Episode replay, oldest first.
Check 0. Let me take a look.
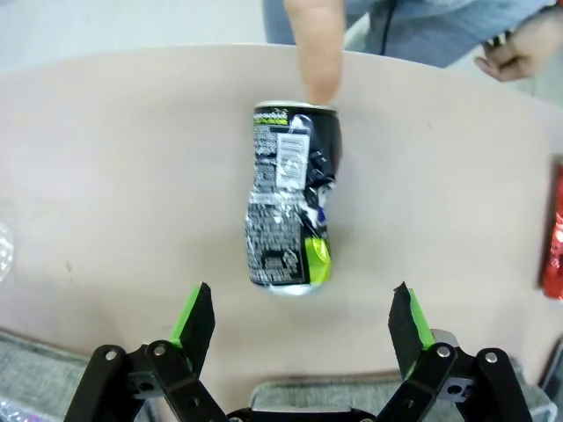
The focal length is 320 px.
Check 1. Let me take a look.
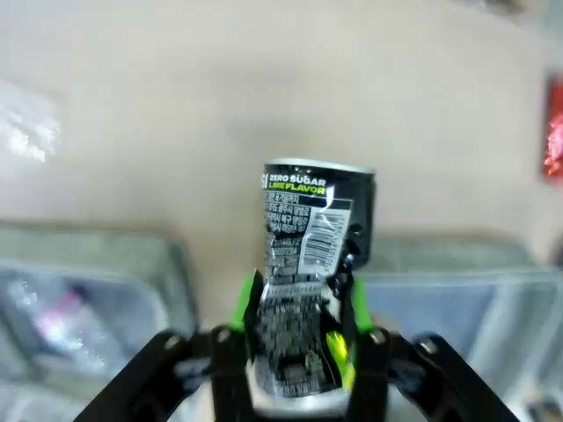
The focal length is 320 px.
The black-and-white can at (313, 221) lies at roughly 0.121m from the camera.
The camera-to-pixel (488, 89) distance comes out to 0.245m.
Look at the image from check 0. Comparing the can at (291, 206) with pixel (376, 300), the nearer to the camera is the can at (291, 206).
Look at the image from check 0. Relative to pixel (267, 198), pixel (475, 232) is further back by 0.050m.
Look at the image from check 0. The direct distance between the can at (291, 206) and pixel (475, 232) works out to 0.158m.
